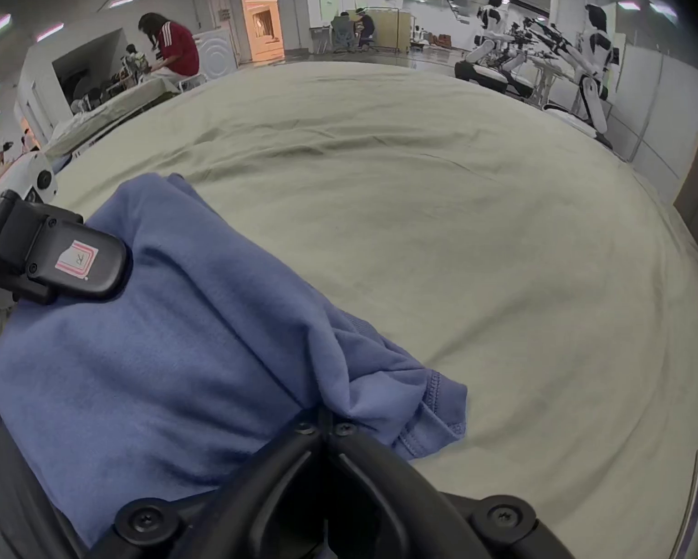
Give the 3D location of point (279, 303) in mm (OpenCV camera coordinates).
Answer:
(-28, 9, 100)

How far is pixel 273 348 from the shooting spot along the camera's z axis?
0.099 meters

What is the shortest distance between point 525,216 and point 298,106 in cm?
32.9

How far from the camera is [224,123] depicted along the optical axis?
0.304m

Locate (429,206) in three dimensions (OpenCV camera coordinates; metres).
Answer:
(0.057, -0.052, 0.174)

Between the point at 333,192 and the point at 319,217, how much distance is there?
1.18 inches

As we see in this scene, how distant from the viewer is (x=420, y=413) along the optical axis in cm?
9.5

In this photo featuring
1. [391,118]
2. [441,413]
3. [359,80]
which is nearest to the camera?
[441,413]

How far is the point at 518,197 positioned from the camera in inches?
7.59

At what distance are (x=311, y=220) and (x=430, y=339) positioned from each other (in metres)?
0.101

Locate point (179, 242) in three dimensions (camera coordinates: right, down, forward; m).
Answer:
(-0.083, -0.020, 0.109)

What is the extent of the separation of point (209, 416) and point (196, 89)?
1014 millimetres

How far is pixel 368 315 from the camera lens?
0.122m

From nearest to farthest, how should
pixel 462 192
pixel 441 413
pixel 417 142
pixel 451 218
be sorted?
pixel 441 413 → pixel 451 218 → pixel 462 192 → pixel 417 142

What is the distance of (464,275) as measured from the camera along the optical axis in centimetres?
13.7

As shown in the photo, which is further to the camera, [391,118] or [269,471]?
[391,118]

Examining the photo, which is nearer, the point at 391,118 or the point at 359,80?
the point at 391,118

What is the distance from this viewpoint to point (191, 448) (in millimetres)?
79

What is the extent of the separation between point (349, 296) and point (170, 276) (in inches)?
3.60

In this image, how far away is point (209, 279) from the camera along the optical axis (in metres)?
0.104

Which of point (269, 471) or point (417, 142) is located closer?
point (269, 471)

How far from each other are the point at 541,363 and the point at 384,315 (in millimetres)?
88

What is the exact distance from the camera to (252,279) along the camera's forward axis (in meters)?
0.103
